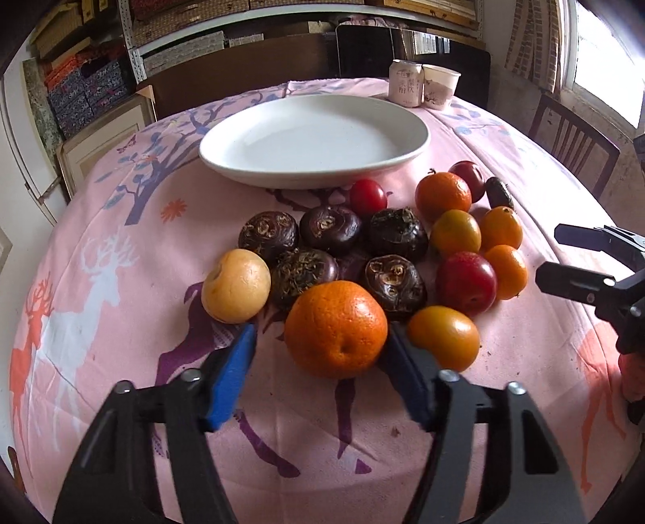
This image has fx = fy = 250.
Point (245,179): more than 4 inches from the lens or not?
Yep.
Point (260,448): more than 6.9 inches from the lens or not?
Nope.
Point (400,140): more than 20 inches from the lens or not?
Nope.
